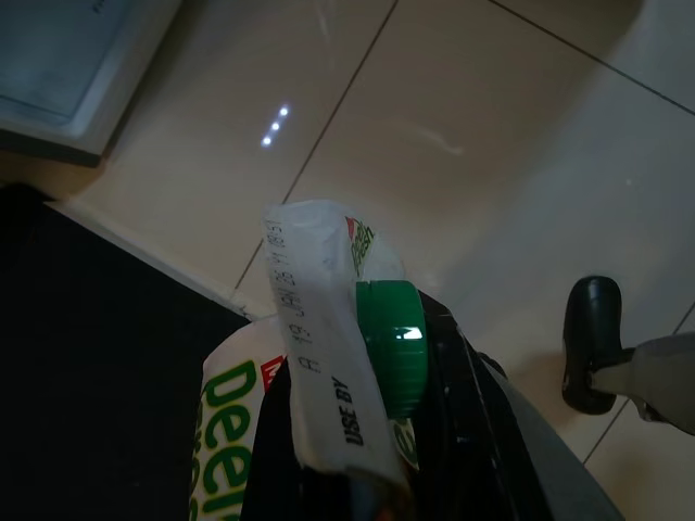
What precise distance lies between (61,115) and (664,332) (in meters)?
0.846

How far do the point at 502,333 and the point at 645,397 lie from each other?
206mm

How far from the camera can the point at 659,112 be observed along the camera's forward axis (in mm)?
585

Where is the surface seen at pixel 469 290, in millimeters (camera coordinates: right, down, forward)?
(169, 40, 613)

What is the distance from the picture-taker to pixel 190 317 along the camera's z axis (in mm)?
595

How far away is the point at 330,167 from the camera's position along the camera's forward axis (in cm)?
62.5

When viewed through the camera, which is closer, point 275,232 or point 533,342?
point 275,232

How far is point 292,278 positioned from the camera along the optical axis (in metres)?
0.075

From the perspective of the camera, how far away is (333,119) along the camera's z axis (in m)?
0.622

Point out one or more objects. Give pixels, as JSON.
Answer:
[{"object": "green-capped carton", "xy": [326, 358]}]

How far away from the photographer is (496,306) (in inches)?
24.03

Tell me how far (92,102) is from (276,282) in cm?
61.5

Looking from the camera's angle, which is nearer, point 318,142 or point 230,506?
point 230,506

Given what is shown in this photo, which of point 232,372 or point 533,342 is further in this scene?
point 533,342

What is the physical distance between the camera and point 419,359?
0.237 feet

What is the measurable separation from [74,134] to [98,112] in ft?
0.137

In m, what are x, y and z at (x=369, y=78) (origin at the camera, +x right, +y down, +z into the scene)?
(0.028, -0.262, 0.615)

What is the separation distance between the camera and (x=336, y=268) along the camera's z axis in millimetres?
80
